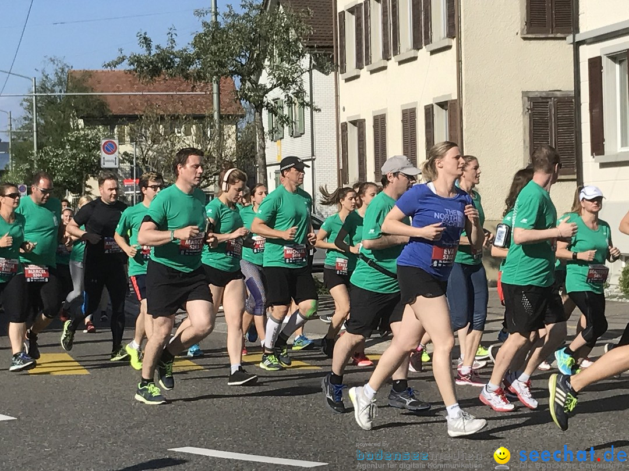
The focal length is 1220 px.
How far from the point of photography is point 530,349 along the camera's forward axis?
899cm

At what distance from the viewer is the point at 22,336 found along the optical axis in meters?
11.7

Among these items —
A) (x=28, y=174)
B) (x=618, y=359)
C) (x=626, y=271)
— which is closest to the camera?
(x=618, y=359)

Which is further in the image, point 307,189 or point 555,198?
point 307,189

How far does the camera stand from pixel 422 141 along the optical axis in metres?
29.0

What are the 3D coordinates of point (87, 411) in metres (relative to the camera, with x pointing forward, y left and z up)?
(9.20, 1.71, -1.33)

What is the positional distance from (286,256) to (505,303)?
10.2 feet

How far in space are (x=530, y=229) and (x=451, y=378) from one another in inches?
54.7

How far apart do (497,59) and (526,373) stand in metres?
18.5

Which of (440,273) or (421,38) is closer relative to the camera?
(440,273)

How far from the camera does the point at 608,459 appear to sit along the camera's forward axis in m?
6.89

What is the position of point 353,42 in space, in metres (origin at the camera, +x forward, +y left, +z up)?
(33.56, -1.08, 5.30)

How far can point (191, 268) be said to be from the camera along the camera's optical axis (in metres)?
9.67

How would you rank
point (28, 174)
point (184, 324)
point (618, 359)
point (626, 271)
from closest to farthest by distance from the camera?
point (618, 359) < point (184, 324) < point (626, 271) < point (28, 174)

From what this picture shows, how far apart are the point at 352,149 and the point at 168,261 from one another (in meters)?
24.9

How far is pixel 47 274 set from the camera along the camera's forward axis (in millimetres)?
12242

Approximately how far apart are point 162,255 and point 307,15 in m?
24.8

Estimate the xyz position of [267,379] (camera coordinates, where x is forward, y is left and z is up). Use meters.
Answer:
(10.91, 0.42, -1.29)

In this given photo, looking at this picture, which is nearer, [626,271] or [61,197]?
[626,271]

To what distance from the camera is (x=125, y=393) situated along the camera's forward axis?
1014 cm

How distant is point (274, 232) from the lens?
11328 millimetres

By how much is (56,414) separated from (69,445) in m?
1.35

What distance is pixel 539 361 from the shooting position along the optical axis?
29.9 ft
